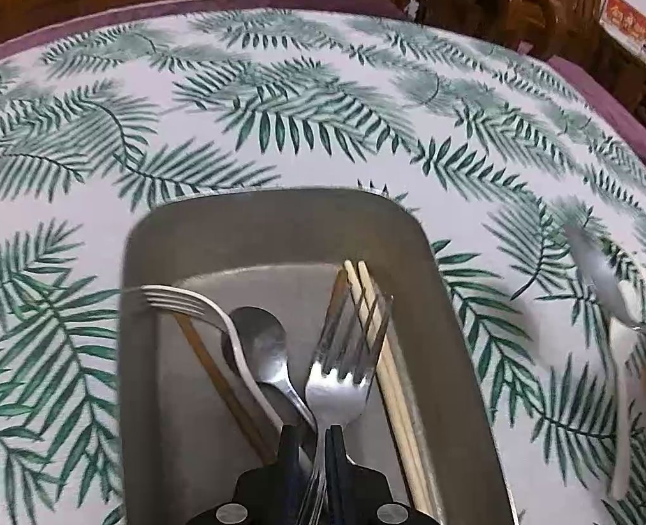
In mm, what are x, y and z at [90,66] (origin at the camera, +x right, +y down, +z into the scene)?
(-254, -237, 349)

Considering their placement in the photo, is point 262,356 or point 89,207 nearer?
point 262,356

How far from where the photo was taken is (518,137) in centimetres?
36.0

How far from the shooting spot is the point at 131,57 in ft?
1.18

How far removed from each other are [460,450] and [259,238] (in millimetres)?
131

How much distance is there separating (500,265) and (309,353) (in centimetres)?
14.3

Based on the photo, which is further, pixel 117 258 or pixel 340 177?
pixel 340 177

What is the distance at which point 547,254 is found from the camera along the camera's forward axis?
25.7 cm

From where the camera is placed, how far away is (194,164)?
0.25 meters

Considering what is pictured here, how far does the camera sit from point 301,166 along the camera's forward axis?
0.26m

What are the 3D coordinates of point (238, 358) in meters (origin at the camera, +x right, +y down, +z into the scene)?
(-0.034, 0.038, 0.151)

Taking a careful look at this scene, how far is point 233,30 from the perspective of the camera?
1.387 ft

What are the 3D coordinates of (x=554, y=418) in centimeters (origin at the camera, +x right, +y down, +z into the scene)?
(13.1, 8.0, 17.9)

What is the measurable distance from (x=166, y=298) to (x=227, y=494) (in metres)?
0.09

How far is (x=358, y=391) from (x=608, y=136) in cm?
58.4

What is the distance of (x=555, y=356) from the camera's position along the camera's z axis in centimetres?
20.3

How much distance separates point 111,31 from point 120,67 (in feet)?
0.53

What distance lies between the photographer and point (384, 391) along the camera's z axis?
0.17 meters

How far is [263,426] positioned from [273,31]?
1.499 feet

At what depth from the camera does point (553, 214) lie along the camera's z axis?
0.29m

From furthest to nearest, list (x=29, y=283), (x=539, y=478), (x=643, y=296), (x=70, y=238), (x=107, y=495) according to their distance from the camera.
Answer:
(x=643, y=296), (x=70, y=238), (x=29, y=283), (x=539, y=478), (x=107, y=495)

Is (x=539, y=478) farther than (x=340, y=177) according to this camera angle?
No

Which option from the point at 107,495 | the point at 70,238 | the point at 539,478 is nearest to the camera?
the point at 107,495
